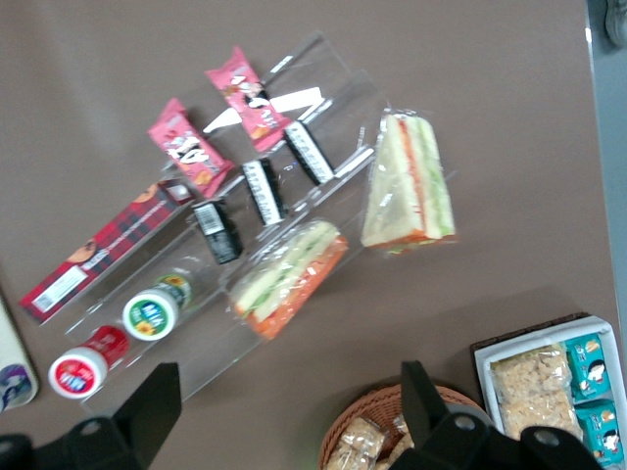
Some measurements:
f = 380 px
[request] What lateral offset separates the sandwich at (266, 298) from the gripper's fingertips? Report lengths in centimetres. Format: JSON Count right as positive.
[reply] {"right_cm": -3.7}
